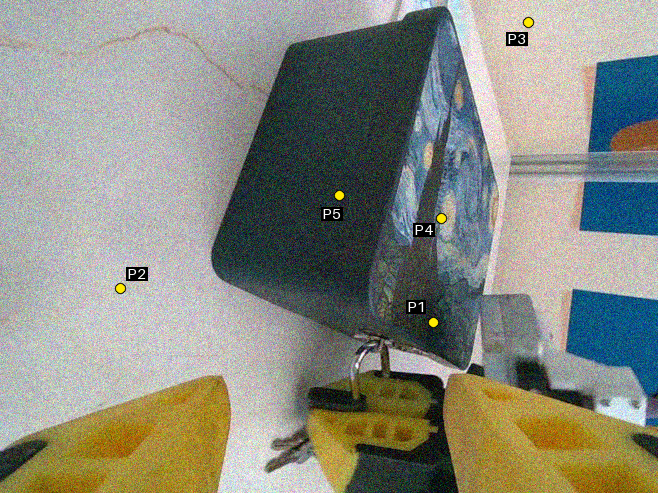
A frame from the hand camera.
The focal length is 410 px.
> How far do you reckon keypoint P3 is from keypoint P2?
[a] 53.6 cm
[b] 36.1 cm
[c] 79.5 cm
a
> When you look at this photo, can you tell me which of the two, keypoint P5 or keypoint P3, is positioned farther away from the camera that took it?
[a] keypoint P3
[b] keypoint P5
a
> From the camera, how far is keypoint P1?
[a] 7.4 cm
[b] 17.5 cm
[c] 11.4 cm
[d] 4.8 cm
b
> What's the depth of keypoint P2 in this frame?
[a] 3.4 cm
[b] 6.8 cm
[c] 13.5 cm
c
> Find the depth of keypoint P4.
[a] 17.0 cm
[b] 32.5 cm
a
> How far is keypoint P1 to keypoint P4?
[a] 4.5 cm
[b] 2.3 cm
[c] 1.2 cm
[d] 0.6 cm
a
